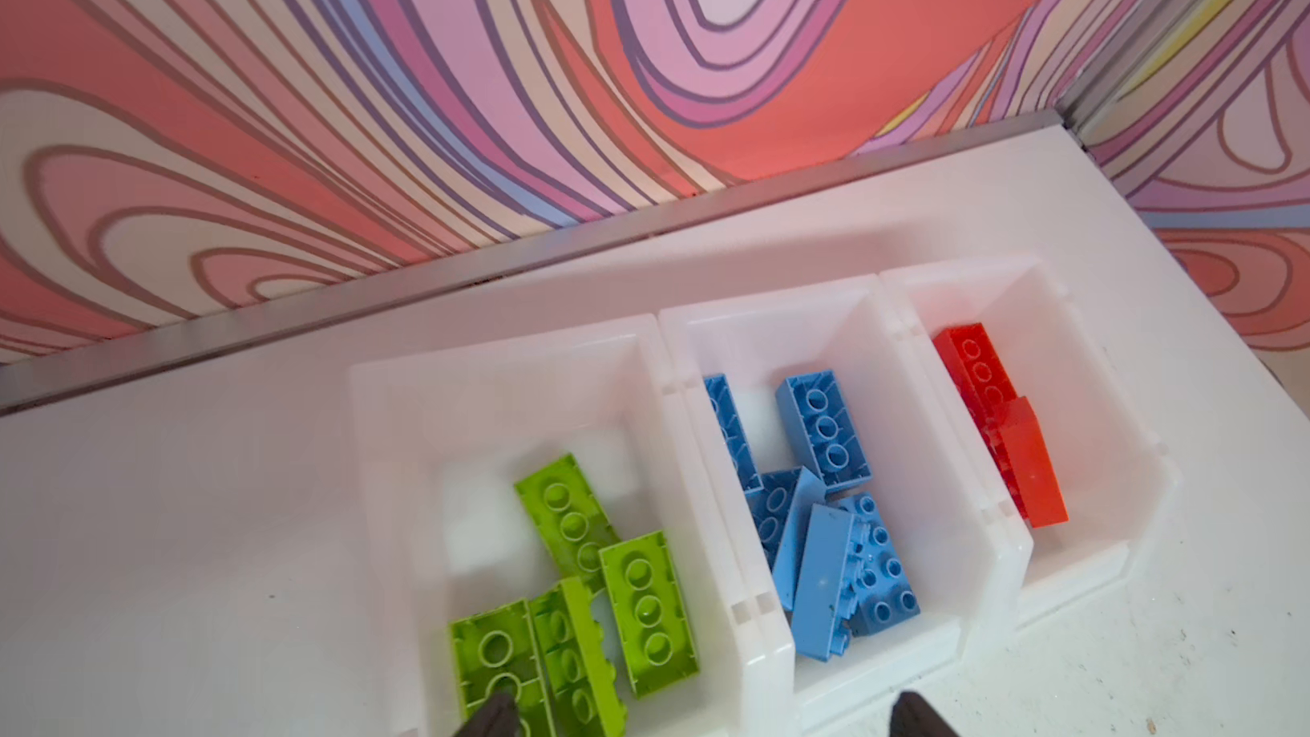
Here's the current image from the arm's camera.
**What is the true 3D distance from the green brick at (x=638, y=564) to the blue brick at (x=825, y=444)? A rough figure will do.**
12 cm.

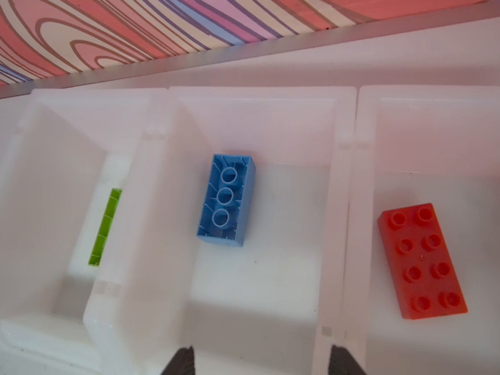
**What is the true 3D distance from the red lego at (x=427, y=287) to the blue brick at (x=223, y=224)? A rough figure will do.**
14 cm.

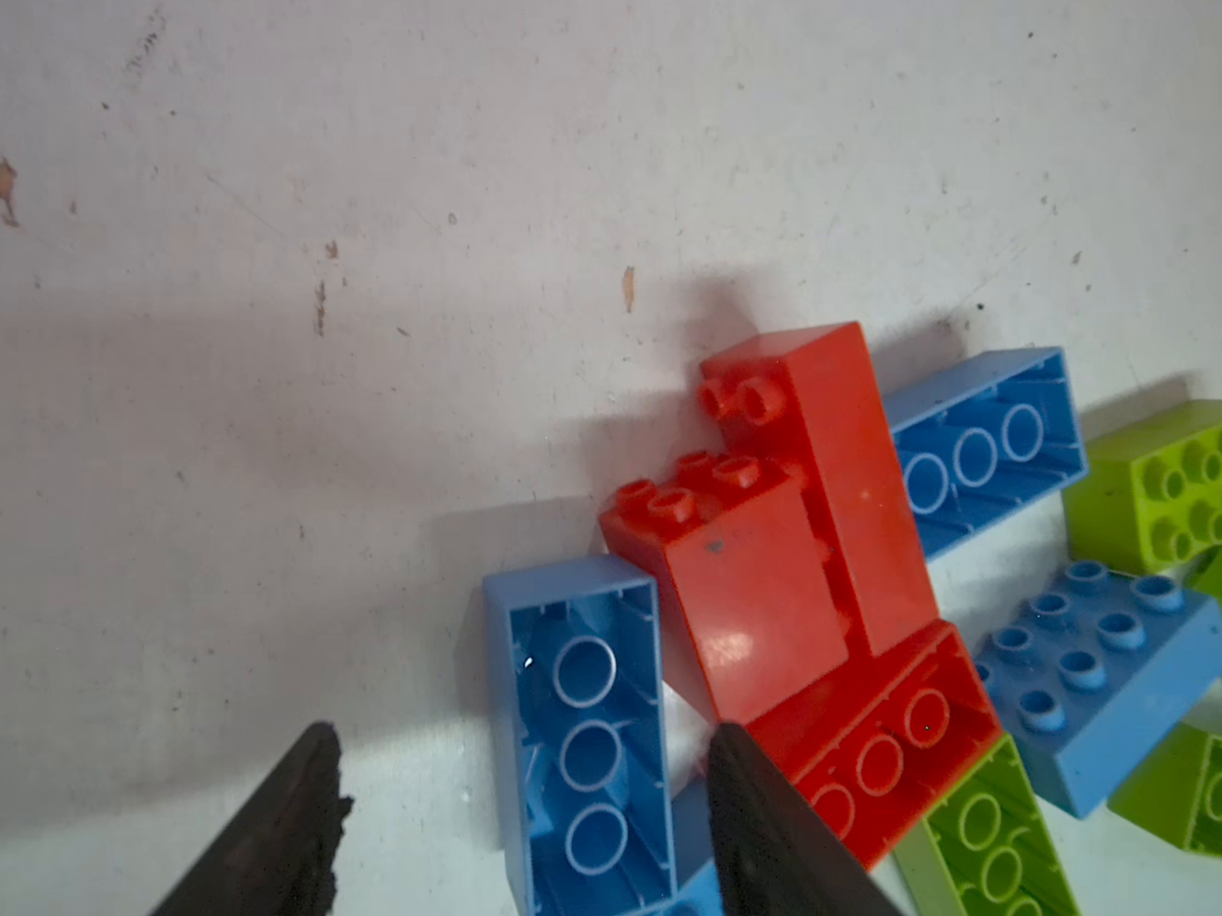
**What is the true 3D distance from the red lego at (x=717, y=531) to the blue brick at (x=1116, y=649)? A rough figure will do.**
13 cm.

